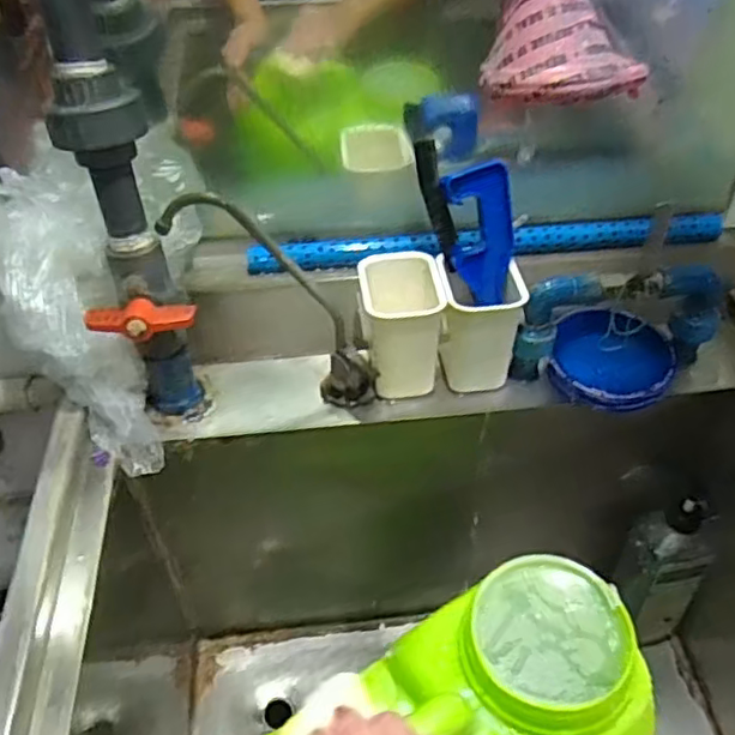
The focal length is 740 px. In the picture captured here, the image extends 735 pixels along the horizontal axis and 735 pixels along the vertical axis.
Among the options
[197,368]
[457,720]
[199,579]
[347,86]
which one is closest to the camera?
[457,720]

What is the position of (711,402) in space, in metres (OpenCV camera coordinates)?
(0.360, 0.036, 0.761)

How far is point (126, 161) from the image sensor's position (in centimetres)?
57.4

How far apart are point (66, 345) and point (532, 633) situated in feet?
1.401

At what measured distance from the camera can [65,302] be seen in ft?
1.993

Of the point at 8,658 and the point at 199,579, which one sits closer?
the point at 8,658

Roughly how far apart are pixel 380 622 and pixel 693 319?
21.06 inches

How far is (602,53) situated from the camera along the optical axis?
0.303 metres

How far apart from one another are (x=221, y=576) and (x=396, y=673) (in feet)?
1.574

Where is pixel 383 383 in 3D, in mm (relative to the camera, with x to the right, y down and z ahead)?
(15, 15, 683)

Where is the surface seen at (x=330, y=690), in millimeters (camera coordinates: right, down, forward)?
(-24, 205, 465)

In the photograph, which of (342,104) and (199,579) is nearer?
(199,579)

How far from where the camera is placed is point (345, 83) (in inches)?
42.49

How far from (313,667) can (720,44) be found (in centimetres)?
87.8

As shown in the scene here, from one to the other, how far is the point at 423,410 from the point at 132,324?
0.274 metres

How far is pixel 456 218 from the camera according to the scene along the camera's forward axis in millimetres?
666

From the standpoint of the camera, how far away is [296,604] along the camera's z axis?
3.154 ft

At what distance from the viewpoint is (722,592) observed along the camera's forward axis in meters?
0.827

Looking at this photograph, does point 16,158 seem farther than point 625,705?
Yes

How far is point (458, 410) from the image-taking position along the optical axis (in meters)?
0.702

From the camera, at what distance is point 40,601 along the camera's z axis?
0.540 metres

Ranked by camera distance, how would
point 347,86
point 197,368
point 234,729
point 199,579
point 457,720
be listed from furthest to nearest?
point 347,86, point 199,579, point 234,729, point 197,368, point 457,720

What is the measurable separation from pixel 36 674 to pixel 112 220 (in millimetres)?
345
